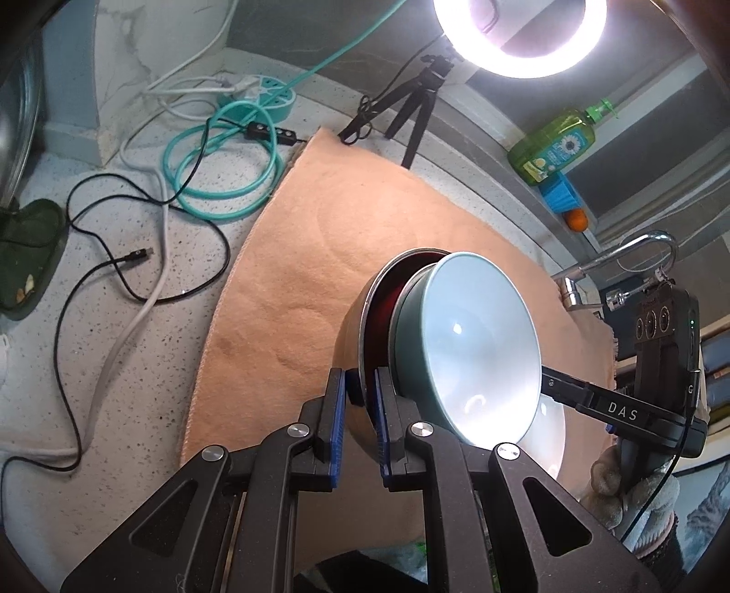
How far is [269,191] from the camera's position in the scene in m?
0.28

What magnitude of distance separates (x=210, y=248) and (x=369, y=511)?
27.5 centimetres

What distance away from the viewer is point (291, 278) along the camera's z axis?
0.23m

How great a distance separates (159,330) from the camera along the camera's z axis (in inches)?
7.40

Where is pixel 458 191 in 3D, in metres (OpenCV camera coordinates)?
(0.184, -0.210, 0.475)

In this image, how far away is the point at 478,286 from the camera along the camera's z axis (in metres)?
0.15

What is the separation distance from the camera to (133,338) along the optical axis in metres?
0.17

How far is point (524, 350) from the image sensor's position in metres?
0.16

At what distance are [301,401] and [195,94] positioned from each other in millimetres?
448

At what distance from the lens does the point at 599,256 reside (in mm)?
404

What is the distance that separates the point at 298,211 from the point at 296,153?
0.272ft

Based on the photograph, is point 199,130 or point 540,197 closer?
point 199,130

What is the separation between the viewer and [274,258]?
22.2 cm

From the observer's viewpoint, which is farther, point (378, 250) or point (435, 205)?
point (435, 205)

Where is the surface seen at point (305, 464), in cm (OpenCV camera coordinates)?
(-1.6, 4.6, 6.9)

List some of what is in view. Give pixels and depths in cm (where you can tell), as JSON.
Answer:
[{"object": "orange cloth", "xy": [319, 255], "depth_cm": 24.5}, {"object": "black tripod", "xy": [410, 109], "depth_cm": 33.7}, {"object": "ring light", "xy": [520, 36]}, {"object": "light blue bowl", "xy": [474, 337], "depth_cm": 15.3}, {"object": "soap bottle", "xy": [552, 146], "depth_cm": 38.2}, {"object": "faucet", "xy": [613, 253]}]

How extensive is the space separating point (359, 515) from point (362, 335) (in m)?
0.17
